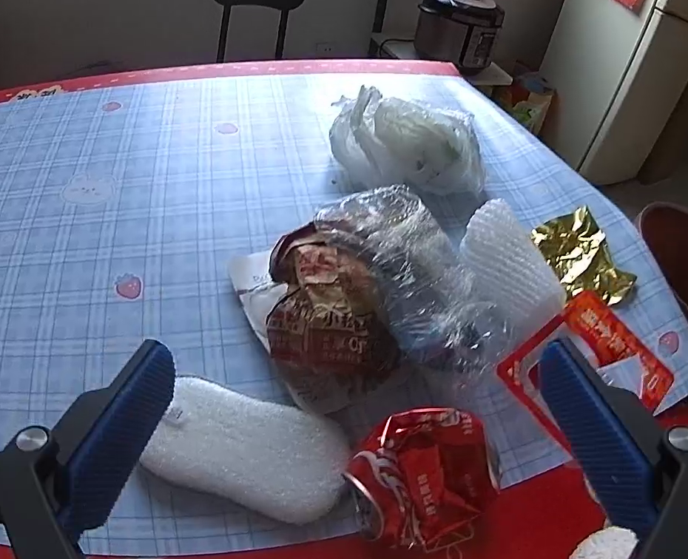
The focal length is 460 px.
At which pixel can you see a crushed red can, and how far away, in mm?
(422, 472), 286 mm

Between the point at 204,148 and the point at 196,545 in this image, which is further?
the point at 204,148

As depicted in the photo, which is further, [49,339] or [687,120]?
[687,120]

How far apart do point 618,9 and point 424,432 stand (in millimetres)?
1735

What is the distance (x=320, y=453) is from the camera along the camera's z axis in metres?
0.302

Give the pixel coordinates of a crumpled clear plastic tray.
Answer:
(410, 276)

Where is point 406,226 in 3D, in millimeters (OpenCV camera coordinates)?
(48, -41, 349)

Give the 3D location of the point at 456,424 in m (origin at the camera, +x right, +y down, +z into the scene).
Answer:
(0.072, 0.097, 0.284)

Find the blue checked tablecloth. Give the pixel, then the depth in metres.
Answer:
(26,246), 0.388 metres

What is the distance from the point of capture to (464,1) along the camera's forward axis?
1161 millimetres

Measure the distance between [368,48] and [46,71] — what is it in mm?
1177

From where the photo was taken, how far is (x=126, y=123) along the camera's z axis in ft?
1.723

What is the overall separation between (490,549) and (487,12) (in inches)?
54.28

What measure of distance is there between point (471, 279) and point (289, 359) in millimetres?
156

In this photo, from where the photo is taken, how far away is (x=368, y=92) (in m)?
0.434

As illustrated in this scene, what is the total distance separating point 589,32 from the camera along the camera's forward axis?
1413 mm

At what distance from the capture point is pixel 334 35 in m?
1.474

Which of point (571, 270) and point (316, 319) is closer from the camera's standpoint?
point (316, 319)

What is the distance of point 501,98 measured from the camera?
64.72 inches

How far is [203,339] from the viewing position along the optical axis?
0.364 meters
